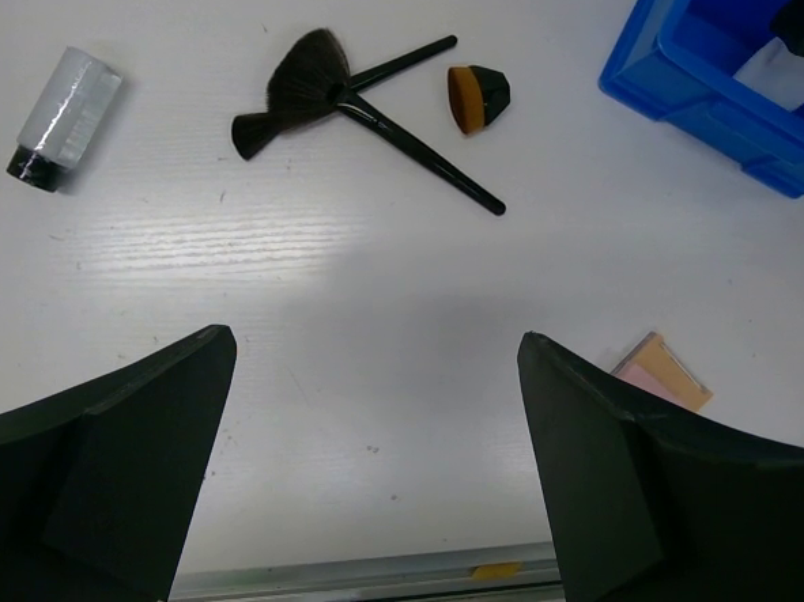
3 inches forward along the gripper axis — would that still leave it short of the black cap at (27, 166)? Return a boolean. true
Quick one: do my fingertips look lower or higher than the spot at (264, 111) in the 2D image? lower
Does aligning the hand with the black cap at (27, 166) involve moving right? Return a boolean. false
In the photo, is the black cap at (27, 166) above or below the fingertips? above
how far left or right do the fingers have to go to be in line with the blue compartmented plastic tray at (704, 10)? right by 9 inches
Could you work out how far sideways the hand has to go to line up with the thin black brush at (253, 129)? left by 4 inches
